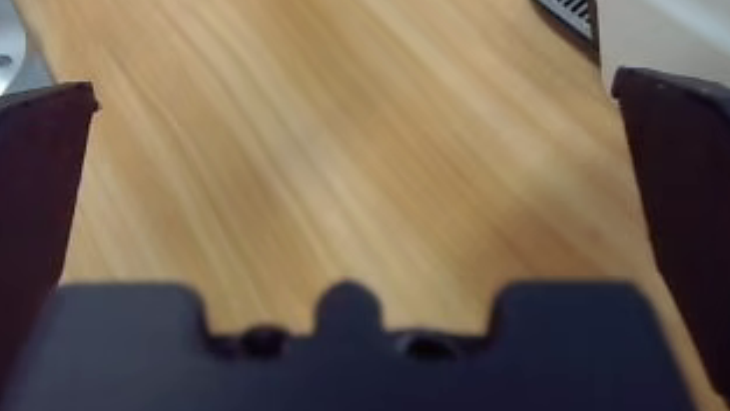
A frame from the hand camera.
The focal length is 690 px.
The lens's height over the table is 37.7 centimetres.
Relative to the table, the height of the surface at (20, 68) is 1.7 centimetres.
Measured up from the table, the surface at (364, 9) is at 0.0 centimetres.
